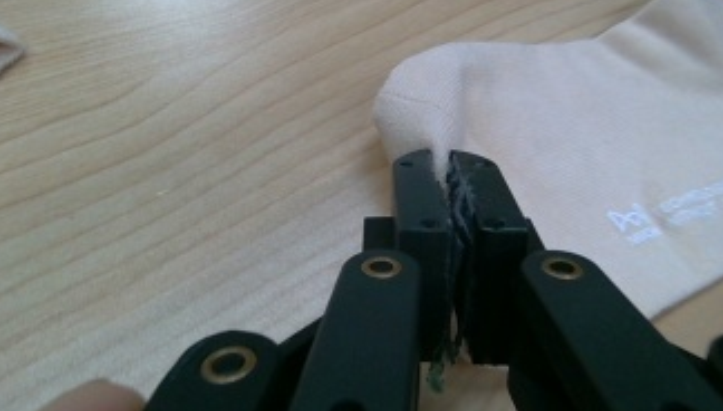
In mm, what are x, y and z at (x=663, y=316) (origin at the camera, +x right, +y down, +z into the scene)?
(73, 27, 113)

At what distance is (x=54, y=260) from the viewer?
10.7 cm

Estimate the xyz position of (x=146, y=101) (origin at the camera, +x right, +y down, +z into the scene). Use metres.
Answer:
(-0.056, -0.027, 0.129)

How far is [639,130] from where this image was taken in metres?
0.131

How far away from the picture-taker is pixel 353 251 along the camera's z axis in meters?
0.114

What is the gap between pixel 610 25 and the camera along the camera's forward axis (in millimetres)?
162

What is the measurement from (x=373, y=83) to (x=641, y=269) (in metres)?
0.086

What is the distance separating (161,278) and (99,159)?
0.116 feet

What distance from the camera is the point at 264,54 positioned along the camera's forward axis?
140 millimetres

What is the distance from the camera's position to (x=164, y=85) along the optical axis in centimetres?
13.2

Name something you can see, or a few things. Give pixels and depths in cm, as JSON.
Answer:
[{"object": "sock", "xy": [632, 119], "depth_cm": 13.4}]

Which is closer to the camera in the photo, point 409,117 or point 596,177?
point 409,117

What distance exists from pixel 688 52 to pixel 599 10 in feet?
0.111

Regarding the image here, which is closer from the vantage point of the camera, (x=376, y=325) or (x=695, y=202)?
(x=376, y=325)

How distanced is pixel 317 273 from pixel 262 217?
0.019 meters

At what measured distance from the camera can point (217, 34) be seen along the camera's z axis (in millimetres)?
142

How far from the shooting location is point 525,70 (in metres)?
0.137

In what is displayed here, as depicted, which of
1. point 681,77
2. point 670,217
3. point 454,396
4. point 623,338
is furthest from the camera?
point 681,77
